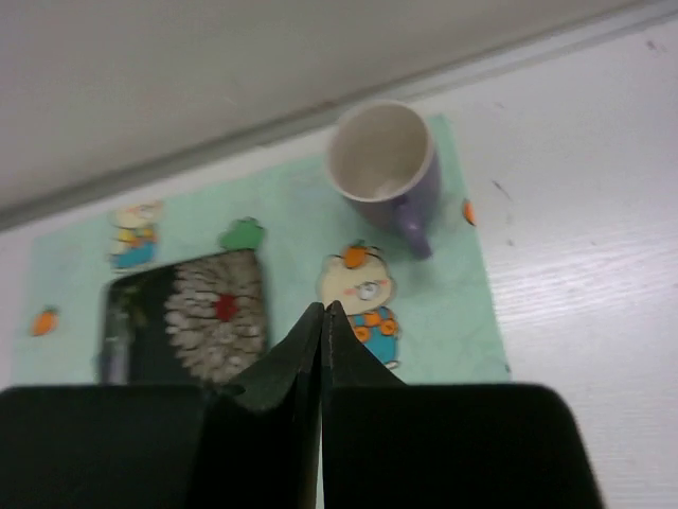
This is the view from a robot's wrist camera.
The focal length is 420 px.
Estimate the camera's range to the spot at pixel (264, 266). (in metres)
Somewhere near 0.421 metres.
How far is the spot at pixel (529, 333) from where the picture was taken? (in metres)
0.323 metres.
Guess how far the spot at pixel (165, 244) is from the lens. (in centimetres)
It's about 47.5 centimetres away.
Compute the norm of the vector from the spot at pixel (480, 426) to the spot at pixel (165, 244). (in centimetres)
The distance is about 49.2 centimetres.
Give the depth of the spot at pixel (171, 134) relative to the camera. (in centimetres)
The spot at pixel (171, 134) sits about 49.7 centimetres away.
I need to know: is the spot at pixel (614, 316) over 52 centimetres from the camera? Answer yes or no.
No
